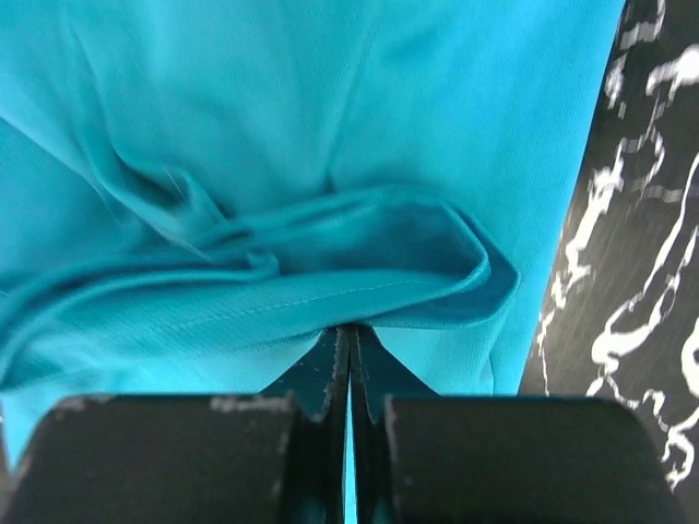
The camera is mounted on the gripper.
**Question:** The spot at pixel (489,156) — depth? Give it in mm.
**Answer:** 149 mm

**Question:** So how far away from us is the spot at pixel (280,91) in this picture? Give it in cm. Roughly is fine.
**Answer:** 14 cm

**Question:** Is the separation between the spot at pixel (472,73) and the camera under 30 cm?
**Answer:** yes

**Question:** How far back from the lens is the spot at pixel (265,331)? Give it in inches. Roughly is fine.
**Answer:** 5 in

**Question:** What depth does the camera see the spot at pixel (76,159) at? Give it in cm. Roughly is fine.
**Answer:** 14 cm

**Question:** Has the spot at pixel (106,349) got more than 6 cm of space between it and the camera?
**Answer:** yes

